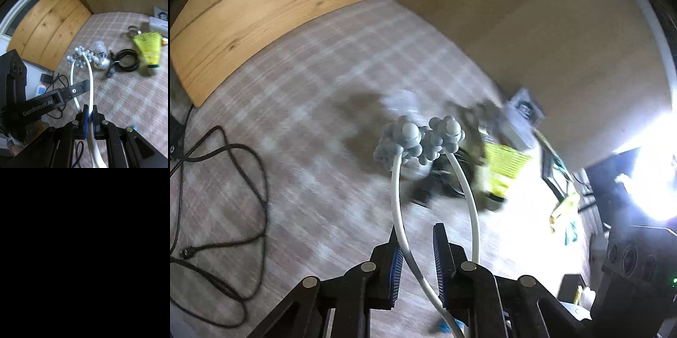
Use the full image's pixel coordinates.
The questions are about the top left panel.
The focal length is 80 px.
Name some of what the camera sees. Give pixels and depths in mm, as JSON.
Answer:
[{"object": "cloth", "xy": [148, 103], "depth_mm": 109}, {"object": "white massager", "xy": [91, 82], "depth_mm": 119}]

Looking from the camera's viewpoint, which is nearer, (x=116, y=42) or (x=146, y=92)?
(x=146, y=92)

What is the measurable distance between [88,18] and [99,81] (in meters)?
0.339

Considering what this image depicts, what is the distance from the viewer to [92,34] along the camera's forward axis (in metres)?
0.246

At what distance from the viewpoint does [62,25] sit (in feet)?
0.860

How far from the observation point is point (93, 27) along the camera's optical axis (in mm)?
256

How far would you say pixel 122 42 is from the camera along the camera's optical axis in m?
0.169

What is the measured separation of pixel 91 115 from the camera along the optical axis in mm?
103

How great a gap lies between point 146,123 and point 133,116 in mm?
34

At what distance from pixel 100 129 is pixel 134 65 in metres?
0.143

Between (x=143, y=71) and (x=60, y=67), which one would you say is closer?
(x=143, y=71)

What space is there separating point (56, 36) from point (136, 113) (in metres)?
0.366

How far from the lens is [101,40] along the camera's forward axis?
0.214 metres

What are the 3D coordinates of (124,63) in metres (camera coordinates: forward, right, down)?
(0.158, 0.089, -0.048)

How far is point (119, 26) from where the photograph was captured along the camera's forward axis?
0.599 ft

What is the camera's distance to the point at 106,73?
173 mm

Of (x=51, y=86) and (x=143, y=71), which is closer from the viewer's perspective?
(x=143, y=71)

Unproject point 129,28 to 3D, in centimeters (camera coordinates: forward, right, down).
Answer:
(16.0, 12.8, -16.4)
